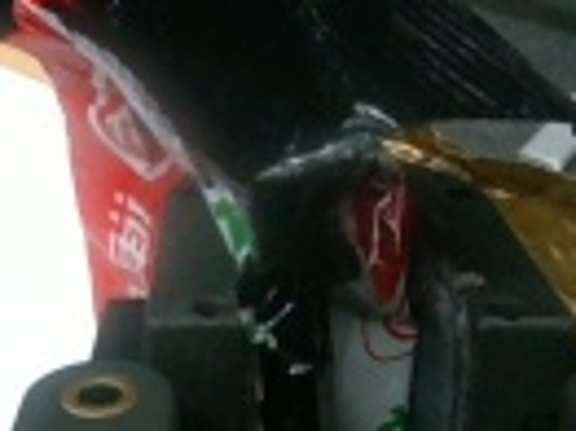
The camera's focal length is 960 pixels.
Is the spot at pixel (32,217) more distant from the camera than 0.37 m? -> yes
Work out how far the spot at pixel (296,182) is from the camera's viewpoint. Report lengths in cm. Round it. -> about 8 cm
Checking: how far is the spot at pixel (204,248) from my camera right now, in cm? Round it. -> about 9 cm
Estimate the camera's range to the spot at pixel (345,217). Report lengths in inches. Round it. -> about 3 in
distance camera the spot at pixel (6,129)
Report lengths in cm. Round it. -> about 52 cm
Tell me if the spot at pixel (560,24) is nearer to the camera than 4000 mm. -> yes
